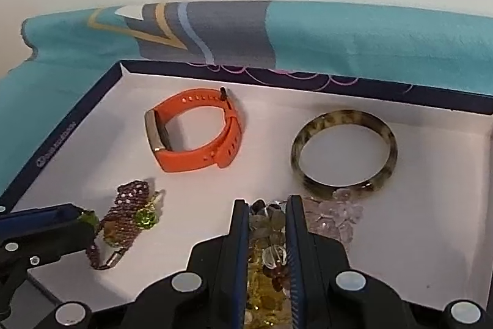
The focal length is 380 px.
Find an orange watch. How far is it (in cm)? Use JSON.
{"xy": [219, 153], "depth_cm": 22.3}
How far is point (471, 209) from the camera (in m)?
0.17
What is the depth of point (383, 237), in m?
0.17
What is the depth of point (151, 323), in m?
0.06
